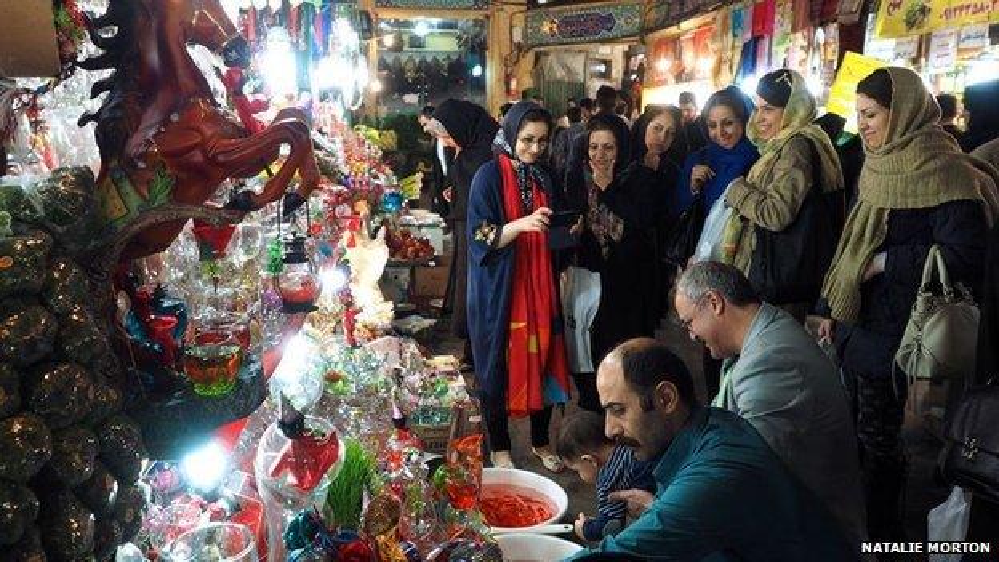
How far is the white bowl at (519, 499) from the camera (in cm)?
260.4
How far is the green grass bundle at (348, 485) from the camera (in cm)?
159.9
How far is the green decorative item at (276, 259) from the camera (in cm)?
191.7
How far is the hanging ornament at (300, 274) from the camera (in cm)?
172.6
